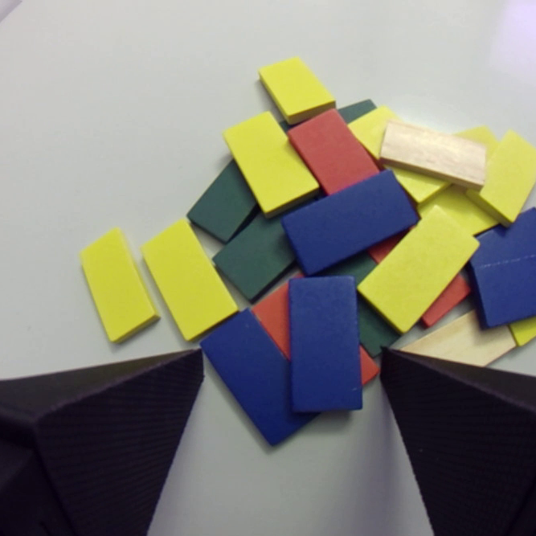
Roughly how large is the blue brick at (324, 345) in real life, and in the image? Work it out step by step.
Actual span ≈ 4.2 cm
Endpoints: (321, 277), (327, 411)
Span in the image = √((327 − 321)² + (411 − 277)²) = 134 px
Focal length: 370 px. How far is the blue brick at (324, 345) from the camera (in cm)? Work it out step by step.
Distance from the camera = focal length × actual span ÷ span in the image = 370 × 4.2 ÷ 134 = 11.6 cm
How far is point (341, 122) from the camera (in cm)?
13.0
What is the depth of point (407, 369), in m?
0.095
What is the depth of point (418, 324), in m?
0.117
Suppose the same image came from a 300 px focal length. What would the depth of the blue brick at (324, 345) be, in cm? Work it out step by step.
Distance from the camera = focal length × actual span ÷ span in the image = 300 × 4.2 ÷ 134 = 9.4 cm
